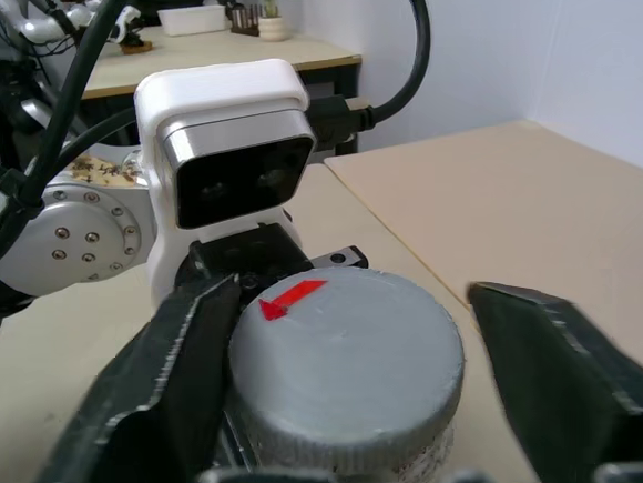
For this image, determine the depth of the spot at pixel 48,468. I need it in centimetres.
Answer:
5.4 centimetres
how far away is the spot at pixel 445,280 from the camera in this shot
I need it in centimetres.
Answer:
41.7 centimetres
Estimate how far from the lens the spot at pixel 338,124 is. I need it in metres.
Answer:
0.149 metres
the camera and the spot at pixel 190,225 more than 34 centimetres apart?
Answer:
Nope
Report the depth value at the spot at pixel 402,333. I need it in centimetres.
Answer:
9.0 centimetres
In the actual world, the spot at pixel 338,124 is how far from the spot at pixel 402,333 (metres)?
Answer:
0.084 metres
